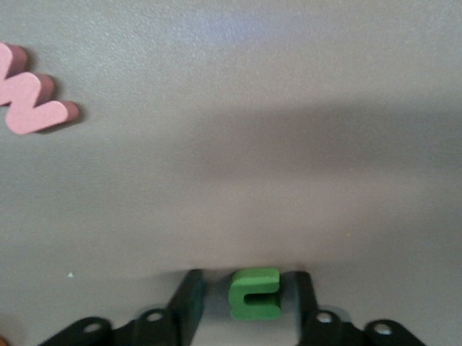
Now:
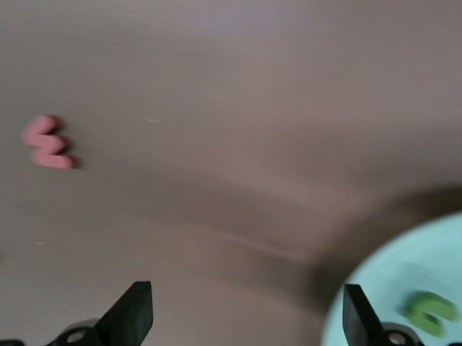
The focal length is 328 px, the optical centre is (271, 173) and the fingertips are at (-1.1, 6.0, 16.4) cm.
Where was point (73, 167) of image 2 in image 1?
[75, 118]
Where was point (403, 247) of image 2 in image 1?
out of view
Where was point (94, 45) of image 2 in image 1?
out of view
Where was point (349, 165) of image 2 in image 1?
out of view
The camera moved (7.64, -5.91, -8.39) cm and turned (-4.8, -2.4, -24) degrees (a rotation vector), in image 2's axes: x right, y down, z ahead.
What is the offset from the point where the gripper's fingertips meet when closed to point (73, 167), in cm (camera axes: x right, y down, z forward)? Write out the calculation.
Same point in image 1: (75, 118)
Lens distortion: small
Without the rotation = (75, 118) rotated by (4.8, 2.4, 24) degrees = (133, 18)
Parallax in y = 18 − 167 = -149 px
Pixels from centre = 18 − 173 = -155 px
Depth = (focal length × move down − pixels from centre × move ahead) / parallax = (328 × (-5.91) − (-155) × (-8.39)) / (-149) = (-1938.48 − 1300.45) / (-149) = -3238.93 / (-149) = 21.7 cm
Right of the camera ≈ -13.3 cm
Down from the camera ≈ -0.4 cm
From the fingertips = (right, down, depth) − fingertips = (-13.3, -0.4, 21.7) − (-1.1, 6.0, 16.4) = (-12.2, -6.4, 5.3) cm
Is that point where the fingertips would close? no
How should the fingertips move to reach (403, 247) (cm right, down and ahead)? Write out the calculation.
Same point in image 1: out of view, so can't triangulate
Depth ≈ 17.7 cm
Right of the camera = (x − centre x) × depth / focal length = (403 − 271) × 17.7 / 328 = 7.1 cm
Down from the camera = (y − centre y) × depth / focal length = (247 − 173) × 17.7 / 328 = 4.0 cm
From the fingertips = (right, down, depth) − fingertips = (7.1, 4.0, 17.7) − (-1.1, 6.0, 16.4) = (8.2, -2.0, 1.3) cm
Is that point where the fingertips would close? no
